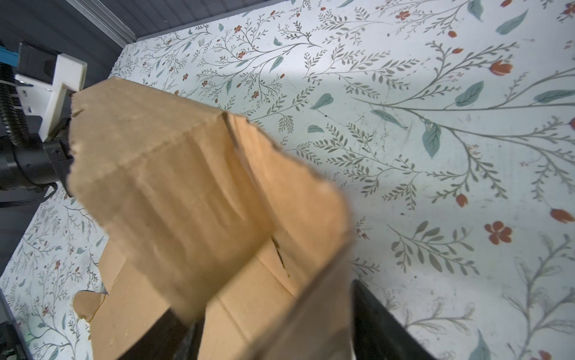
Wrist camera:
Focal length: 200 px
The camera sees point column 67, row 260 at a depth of 40.8cm.
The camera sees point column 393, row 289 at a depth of 17.8cm.
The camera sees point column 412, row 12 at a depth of 25.5cm.
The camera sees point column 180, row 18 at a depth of 55.8cm.
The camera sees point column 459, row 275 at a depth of 16.3cm.
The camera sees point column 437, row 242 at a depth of 17.5cm.
